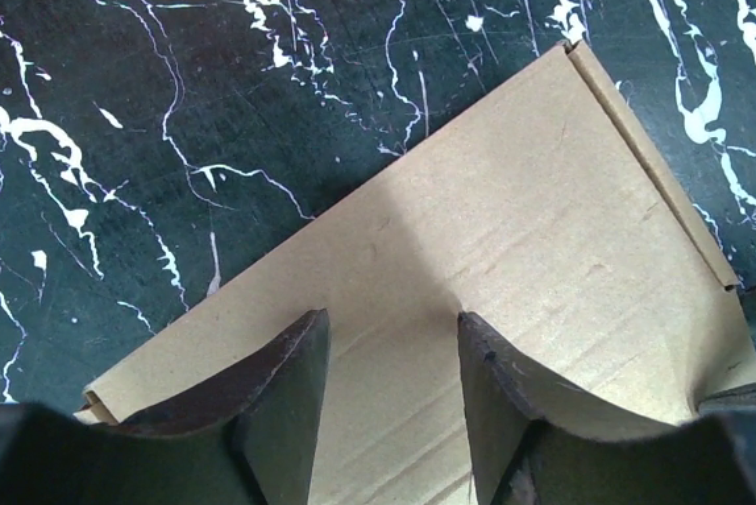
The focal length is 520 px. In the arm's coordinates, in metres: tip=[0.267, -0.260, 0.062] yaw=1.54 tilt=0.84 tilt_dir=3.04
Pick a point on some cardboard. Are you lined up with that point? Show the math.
Cardboard: pixel (538, 215)
Spot straight below the gripper: (391, 321)
Offset right in the picture ≈ 0.043 m
Offset up in the picture ≈ 0.031 m
Picture right, in the arm's axes = (cos(yaw), sin(yaw)) = (cos(1.54), sin(1.54)) = (0.031, 1.000)
Picture up, in the arm's axes = (-sin(yaw), cos(yaw)) = (-1.000, 0.031)
Move = offset right · picture right + offset up · picture up = 0.043 · (0.031, 1.000) + 0.031 · (-1.000, 0.031) = (-0.030, 0.044) m
Goal = tip + move = (0.267, -0.260) + (-0.030, 0.044) = (0.237, -0.216) m
Distance to move = √((-0.030)² + 0.044²) = 0.053 m
Lined up (within 0.02 m)? 0.053 ≥ 0.02, so no
